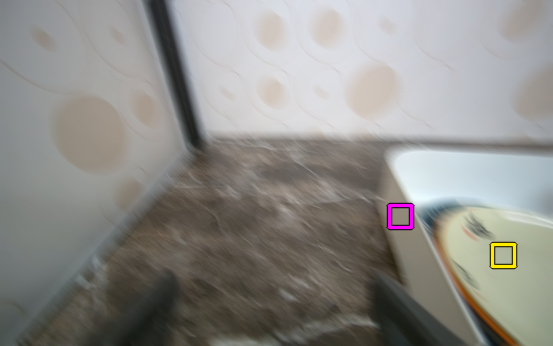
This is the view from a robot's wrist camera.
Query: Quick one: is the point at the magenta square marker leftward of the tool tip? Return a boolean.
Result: False
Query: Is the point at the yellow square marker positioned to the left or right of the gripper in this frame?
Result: right
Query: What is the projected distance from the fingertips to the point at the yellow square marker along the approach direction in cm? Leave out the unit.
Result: 6.0
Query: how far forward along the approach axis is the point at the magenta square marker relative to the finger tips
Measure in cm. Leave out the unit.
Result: 9.6
